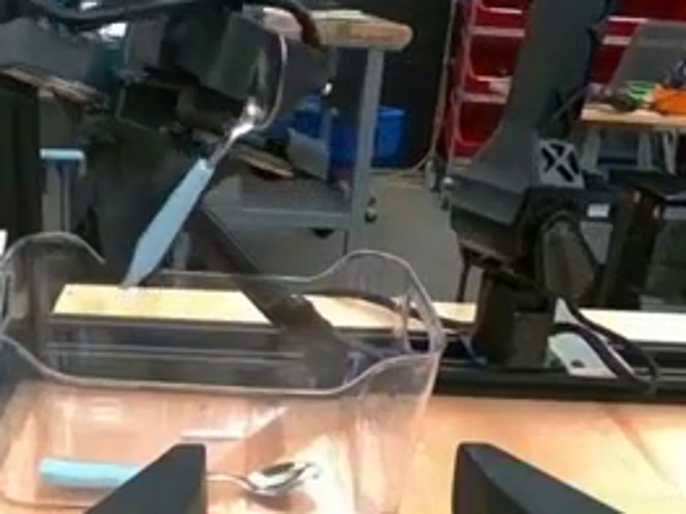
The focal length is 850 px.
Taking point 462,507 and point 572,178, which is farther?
point 572,178

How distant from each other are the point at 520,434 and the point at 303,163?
0.25m

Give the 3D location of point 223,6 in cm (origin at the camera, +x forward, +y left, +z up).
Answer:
(38.0, 5.4, 11.1)

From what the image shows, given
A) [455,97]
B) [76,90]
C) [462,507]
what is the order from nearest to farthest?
[462,507] → [76,90] → [455,97]

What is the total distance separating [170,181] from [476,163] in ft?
0.87

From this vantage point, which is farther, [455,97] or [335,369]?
[455,97]

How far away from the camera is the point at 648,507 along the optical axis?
19.71 inches

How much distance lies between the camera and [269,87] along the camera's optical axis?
38.8cm

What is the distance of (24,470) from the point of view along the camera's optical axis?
17.35 inches

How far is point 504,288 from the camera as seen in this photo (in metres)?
0.62

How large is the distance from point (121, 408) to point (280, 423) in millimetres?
87

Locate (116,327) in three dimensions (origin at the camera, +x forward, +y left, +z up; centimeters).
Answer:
(58.2, 16.1, -5.0)

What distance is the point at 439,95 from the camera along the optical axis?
4480 mm

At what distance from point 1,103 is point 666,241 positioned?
9.184 ft

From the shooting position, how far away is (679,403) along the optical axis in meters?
0.64

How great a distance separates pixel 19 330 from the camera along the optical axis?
1.705 feet

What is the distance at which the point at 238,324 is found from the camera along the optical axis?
0.60m

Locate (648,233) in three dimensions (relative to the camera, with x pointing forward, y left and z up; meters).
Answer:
(2.927, -0.997, 0.070)

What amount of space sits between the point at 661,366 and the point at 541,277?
0.14 metres

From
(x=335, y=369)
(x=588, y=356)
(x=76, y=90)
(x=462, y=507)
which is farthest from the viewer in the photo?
(x=588, y=356)

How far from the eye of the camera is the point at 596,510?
8.5cm

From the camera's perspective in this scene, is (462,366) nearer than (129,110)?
No

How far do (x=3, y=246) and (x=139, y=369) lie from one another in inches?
4.84
